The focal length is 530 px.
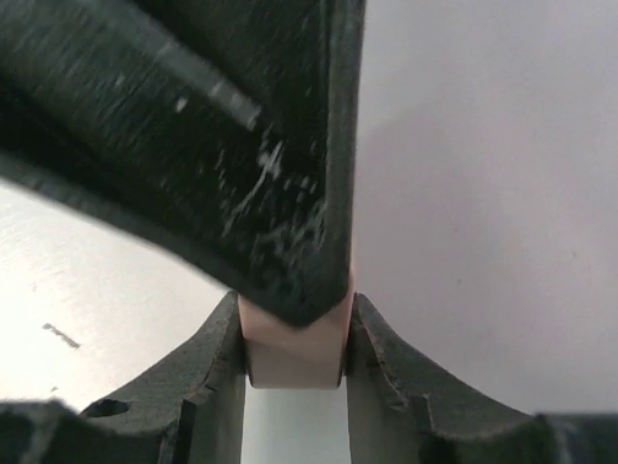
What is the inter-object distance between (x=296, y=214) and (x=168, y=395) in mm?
33

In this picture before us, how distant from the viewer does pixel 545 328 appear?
0.158 m

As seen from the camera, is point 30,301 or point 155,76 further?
point 30,301

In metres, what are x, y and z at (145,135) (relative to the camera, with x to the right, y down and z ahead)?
(-0.021, -0.012, 0.066)

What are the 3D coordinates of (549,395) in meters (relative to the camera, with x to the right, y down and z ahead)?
(0.071, 0.048, 0.155)

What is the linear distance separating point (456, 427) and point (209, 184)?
4.5cm

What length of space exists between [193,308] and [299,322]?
2.89 inches

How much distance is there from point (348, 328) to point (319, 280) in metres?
0.035

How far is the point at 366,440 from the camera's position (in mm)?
97

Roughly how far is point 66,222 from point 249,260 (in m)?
0.105

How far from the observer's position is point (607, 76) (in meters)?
0.174

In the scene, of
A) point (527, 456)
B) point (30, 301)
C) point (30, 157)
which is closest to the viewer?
point (527, 456)

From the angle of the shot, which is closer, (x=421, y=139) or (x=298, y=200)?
(x=298, y=200)

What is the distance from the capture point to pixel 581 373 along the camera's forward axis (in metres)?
0.156

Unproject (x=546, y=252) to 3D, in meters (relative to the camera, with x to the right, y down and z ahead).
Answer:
(0.073, 0.006, 0.163)

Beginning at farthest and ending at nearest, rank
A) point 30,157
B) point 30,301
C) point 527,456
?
1. point 30,301
2. point 30,157
3. point 527,456

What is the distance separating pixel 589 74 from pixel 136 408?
17.2 centimetres

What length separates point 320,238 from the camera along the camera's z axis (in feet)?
0.267

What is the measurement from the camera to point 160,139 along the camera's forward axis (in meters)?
0.067

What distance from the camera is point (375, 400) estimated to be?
8.5cm

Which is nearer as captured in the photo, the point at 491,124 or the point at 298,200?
the point at 298,200

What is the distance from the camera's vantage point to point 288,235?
8.0 cm

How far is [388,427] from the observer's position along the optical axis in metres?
0.075
